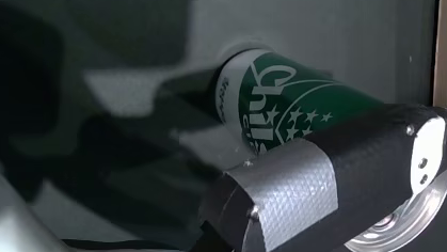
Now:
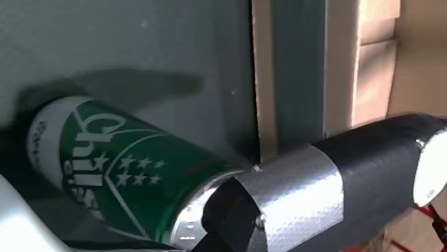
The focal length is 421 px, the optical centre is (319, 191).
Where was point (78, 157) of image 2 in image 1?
[253, 111]
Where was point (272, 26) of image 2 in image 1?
out of view
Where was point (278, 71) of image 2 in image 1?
out of view
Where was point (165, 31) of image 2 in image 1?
out of view
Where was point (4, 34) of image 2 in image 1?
out of view
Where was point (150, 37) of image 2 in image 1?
out of view
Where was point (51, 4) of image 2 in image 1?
out of view
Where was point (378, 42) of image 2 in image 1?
out of view
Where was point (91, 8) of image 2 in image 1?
out of view
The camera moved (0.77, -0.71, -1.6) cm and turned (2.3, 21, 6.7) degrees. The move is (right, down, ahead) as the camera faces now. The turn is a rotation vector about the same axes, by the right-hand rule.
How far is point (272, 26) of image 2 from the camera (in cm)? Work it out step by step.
Match in image 1: out of view, so can't triangulate
Depth ≈ 28.4 cm
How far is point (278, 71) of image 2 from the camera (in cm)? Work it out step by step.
Match in image 1: out of view, so can't triangulate
Depth ≈ 29.6 cm
